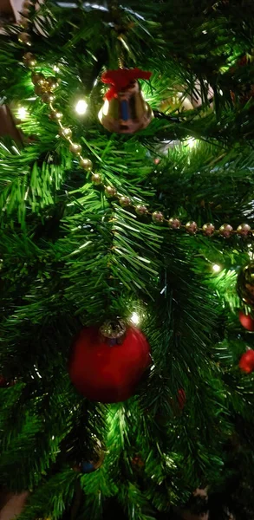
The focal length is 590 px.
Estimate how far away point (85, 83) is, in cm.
47.6
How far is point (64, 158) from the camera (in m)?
0.458
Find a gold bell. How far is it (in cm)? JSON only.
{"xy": [126, 111], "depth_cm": 42.0}
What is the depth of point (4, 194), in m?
0.438
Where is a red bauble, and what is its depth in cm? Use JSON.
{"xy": [108, 364], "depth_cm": 44.2}
